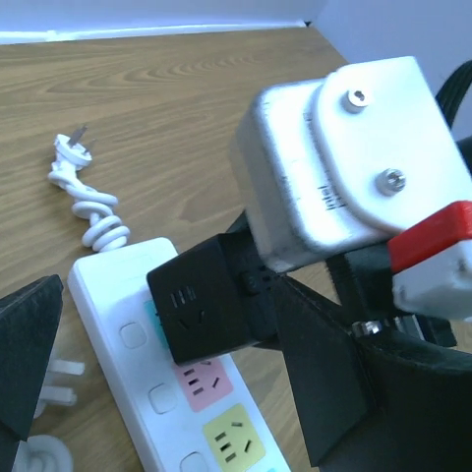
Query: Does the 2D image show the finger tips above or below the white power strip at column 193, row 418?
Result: above
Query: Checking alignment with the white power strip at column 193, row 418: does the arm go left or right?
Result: right
